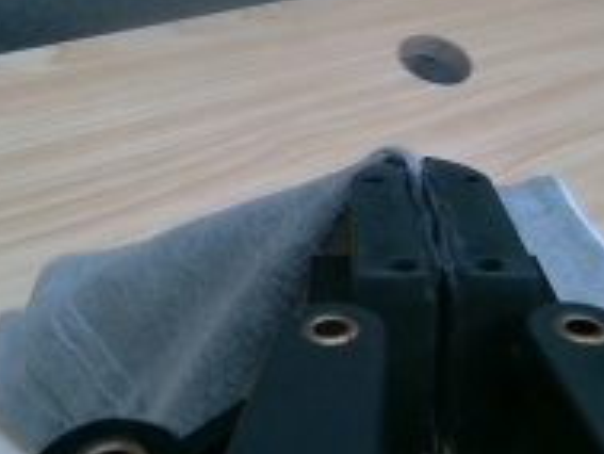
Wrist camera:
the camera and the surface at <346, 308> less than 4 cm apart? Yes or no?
no
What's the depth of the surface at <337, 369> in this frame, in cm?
6.7 cm from the camera.
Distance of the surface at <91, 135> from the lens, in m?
That's 0.361 m.
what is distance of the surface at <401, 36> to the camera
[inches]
Around 17.7 in.
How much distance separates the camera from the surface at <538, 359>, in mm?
Approximately 69 mm.
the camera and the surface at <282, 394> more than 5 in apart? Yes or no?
no
